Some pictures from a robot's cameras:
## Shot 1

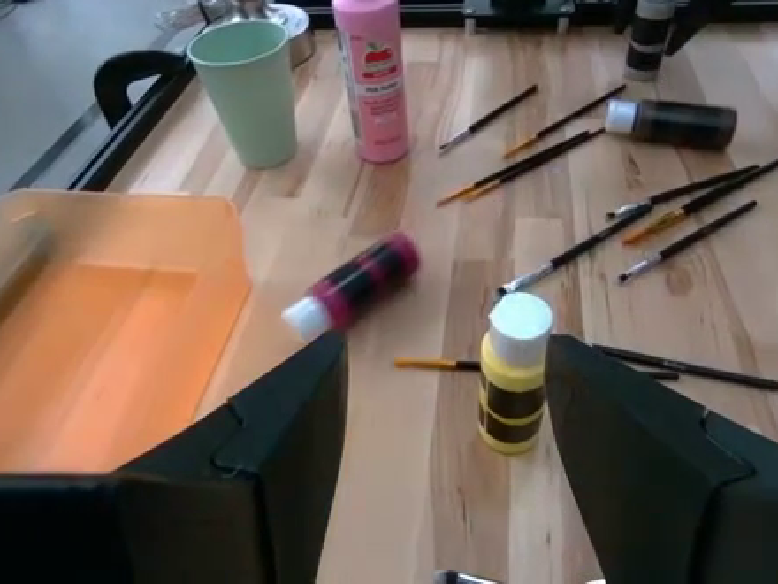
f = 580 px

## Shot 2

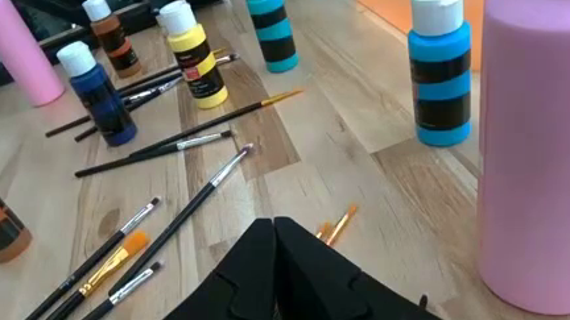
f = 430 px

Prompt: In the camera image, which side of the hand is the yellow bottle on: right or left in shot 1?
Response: Right

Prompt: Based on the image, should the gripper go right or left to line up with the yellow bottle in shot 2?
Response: Left

